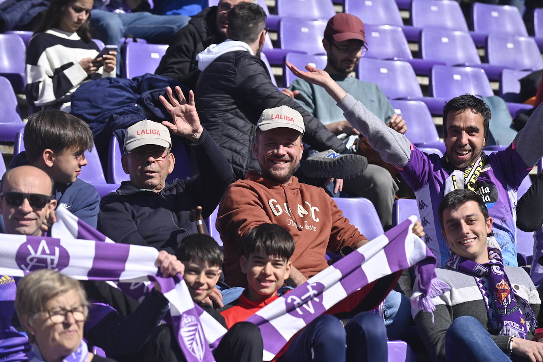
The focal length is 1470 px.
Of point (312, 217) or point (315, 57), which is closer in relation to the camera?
point (312, 217)

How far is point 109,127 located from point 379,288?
2.78m

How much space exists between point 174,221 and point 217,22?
10.8ft

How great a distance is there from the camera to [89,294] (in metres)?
4.92

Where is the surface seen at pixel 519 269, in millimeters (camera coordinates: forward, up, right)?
(6160, -369, 1037)

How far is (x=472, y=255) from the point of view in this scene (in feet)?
19.3

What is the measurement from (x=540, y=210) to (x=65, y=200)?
233 centimetres

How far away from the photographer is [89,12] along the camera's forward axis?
30.3ft

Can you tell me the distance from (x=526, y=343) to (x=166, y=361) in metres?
1.57

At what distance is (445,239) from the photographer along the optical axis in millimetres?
6520

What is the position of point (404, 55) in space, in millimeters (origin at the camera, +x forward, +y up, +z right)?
(13383, 1139, 1207)

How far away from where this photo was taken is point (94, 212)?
5.87 m

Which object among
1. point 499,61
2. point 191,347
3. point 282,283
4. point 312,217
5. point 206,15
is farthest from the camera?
point 499,61

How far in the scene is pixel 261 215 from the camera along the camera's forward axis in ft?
19.1

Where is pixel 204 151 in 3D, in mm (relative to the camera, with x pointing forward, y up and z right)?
(6187, 125, -281)

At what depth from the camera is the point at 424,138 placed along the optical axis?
10391 millimetres

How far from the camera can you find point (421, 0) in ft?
50.3

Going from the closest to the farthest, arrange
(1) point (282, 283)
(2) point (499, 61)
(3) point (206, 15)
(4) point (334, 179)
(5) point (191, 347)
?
(5) point (191, 347), (1) point (282, 283), (4) point (334, 179), (3) point (206, 15), (2) point (499, 61)

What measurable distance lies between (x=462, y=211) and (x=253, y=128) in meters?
2.10

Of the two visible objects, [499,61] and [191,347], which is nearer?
[191,347]

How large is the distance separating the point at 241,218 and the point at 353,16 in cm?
358

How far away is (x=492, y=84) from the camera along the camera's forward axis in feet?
44.1

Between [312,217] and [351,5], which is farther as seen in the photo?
[351,5]
